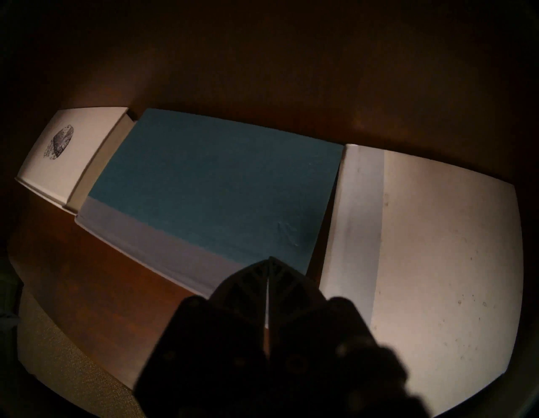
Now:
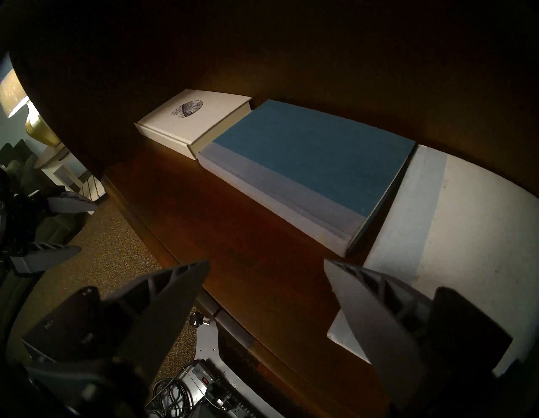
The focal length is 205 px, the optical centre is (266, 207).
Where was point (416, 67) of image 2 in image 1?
[336, 45]
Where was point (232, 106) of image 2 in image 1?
[106, 127]
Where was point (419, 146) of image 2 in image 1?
[349, 146]
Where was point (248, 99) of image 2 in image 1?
[125, 110]
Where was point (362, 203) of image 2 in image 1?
[291, 266]
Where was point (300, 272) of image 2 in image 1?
hidden
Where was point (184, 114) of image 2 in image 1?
[56, 153]
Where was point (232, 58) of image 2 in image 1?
[89, 68]
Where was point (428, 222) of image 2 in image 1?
[374, 264]
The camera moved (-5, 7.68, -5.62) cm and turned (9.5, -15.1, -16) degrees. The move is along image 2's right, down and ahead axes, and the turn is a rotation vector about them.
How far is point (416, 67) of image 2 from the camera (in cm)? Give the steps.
In image 1: (336, 45)
Lens distortion: too large to triangulate
Depth by eye ≈ 17.6 cm
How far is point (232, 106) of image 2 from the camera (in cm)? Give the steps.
In image 1: (106, 127)
Lens distortion: too large to triangulate
Depth by eye ≈ 36.4 cm
